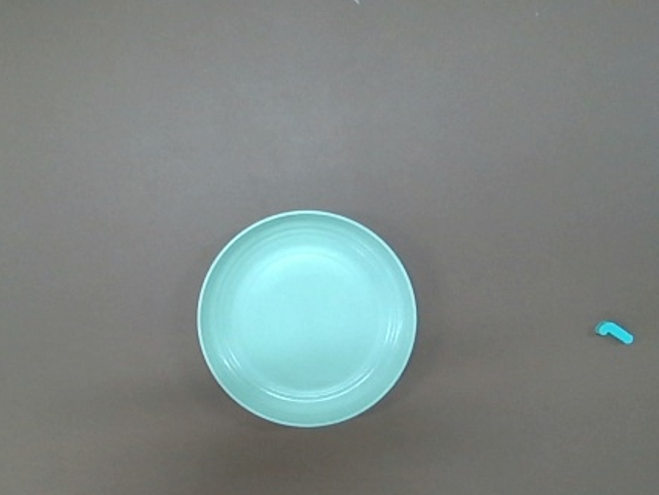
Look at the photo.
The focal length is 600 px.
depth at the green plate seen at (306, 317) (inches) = 22
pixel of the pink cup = can't see any pink cup
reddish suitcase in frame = no
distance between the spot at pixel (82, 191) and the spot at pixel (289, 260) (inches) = 8
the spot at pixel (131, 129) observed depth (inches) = 21
